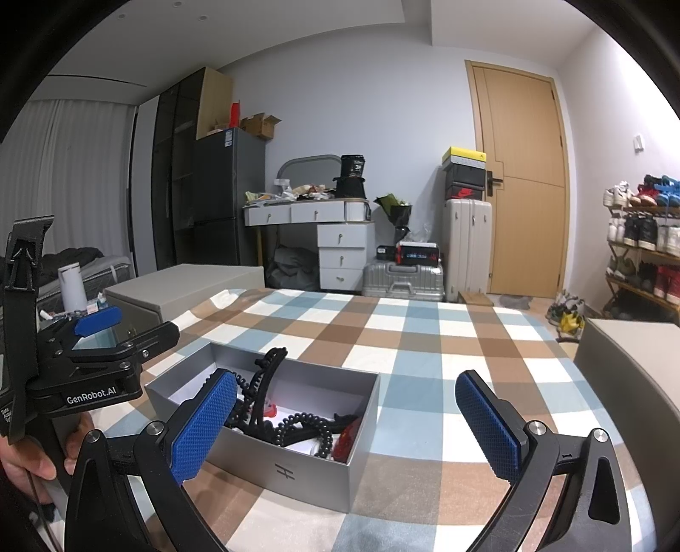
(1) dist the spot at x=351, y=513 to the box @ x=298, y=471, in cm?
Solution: About 5.6 cm.
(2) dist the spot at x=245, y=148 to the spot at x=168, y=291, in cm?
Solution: About 184.0 cm.
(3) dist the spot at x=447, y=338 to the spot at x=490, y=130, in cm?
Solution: About 213.3 cm.
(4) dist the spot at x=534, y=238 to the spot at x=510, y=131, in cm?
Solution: About 93.6 cm.
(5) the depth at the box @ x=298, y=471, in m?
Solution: About 0.128 m.
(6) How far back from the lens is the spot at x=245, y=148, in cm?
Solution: About 181.3 cm.
